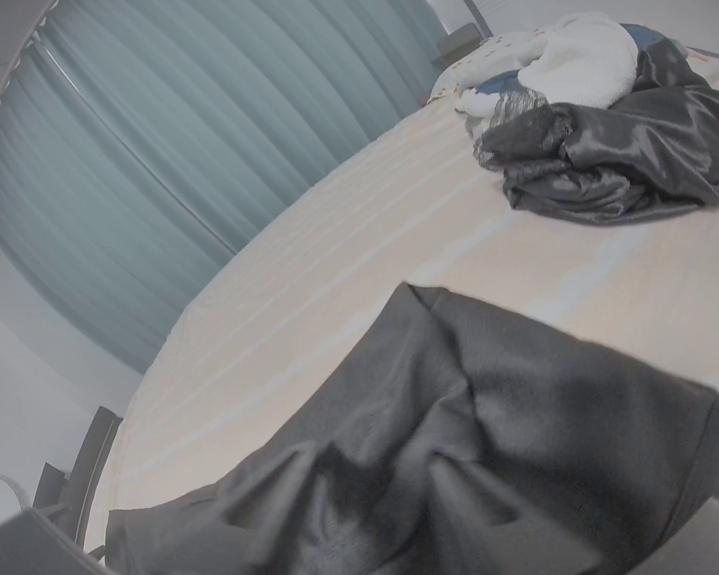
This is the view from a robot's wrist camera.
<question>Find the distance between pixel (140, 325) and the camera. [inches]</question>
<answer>58.3</answer>
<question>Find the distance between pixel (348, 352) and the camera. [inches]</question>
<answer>6.0</answer>
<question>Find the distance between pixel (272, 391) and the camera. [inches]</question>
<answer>7.0</answer>
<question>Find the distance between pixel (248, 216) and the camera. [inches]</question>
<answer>51.0</answer>
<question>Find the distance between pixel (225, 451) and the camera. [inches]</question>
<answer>6.3</answer>
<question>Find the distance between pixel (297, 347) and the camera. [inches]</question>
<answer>7.9</answer>
